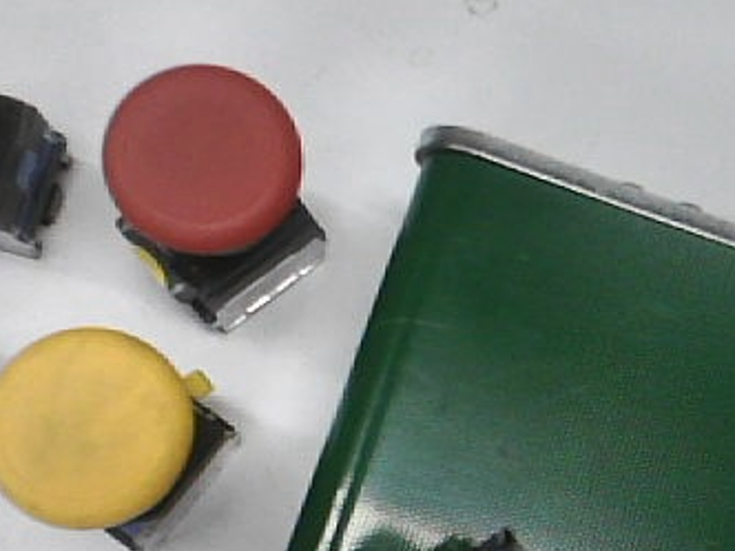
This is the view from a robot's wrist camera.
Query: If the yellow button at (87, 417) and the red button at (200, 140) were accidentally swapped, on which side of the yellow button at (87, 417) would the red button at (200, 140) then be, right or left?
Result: Left
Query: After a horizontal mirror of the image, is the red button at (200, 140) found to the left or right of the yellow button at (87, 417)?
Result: Left
